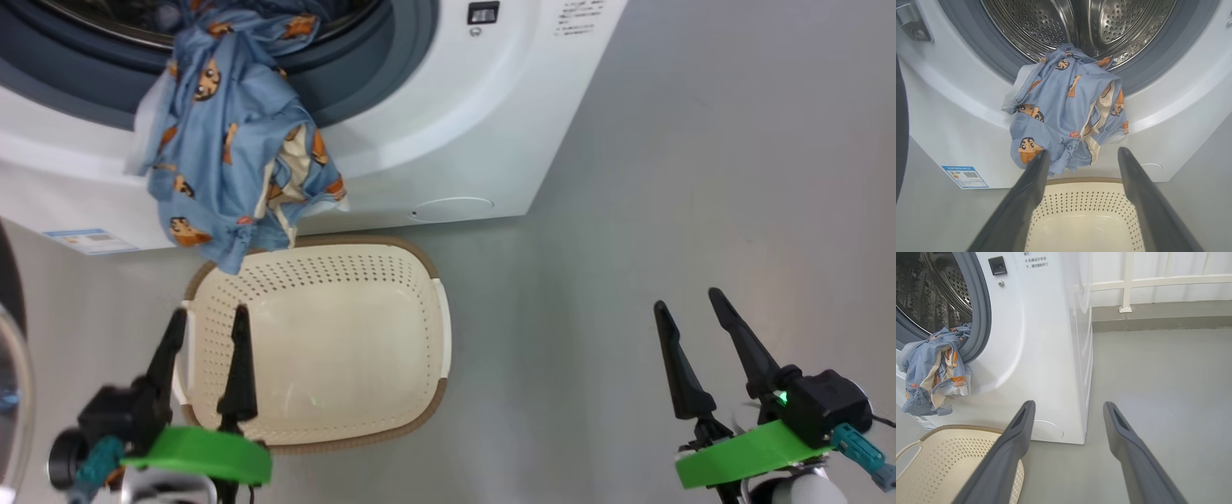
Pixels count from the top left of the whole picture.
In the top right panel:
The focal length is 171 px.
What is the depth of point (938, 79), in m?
0.213
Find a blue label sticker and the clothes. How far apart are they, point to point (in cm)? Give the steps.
Blue label sticker: pixel (965, 176), depth ≈ 36.2 cm
Clothes: pixel (1083, 151), depth ≈ 23.4 cm
Difference in the image plane ≈ 27.1 cm
Depth difference = 36.2 − 23.4 = 12.8 cm
Distance = √(difference in the image plane² + depth difference²) = √(27.1² + 12.8²) = 30.0 cm
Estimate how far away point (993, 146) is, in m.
0.298
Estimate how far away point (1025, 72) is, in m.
0.230
